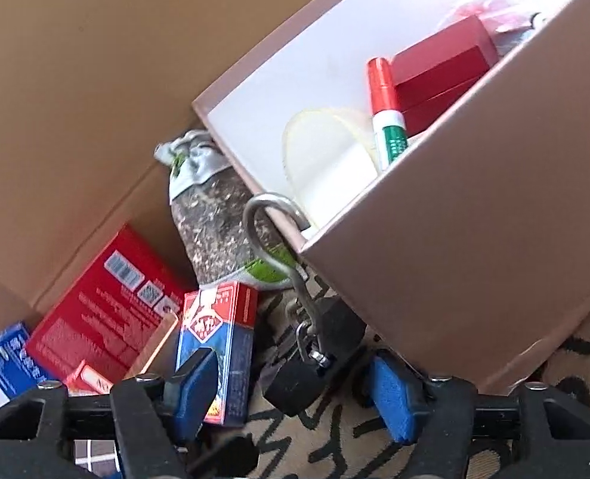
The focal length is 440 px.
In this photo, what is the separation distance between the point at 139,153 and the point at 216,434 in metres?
0.214

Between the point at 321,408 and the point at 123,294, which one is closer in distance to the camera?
the point at 321,408

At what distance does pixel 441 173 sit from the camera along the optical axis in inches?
3.95

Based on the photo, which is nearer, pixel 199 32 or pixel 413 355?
pixel 413 355

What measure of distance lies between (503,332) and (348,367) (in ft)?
0.354

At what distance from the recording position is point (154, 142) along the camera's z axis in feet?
1.079

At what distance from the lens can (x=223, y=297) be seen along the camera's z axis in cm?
28.2

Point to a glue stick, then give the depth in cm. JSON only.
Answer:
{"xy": [386, 109], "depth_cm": 22.3}

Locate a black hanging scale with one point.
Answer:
(314,348)

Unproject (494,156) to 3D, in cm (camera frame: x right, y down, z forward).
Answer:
(5.0, -2.1, 10.3)

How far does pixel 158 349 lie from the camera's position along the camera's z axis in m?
0.302

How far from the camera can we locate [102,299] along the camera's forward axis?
320 mm

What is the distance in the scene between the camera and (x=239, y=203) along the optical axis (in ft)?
1.001

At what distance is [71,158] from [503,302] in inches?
12.30

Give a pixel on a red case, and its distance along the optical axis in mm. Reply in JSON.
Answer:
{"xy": [442, 62], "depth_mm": 221}

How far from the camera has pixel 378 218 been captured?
10.0 centimetres

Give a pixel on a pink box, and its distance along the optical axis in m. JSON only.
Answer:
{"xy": [511, 235], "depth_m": 0.117}

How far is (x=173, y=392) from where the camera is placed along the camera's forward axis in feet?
0.309

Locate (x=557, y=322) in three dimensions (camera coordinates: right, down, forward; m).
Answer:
(0.099, 0.031, 0.146)

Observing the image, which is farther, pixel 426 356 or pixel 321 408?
pixel 321 408

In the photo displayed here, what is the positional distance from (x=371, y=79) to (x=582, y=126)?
150mm
